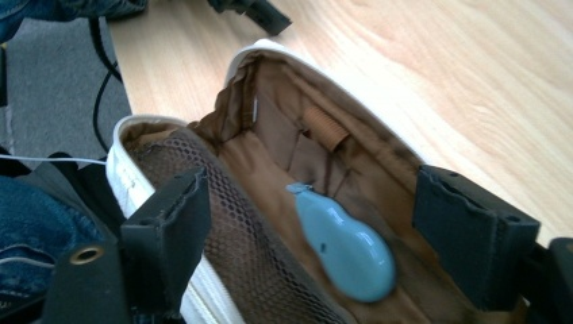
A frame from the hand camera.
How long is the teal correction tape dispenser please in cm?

7.2 cm

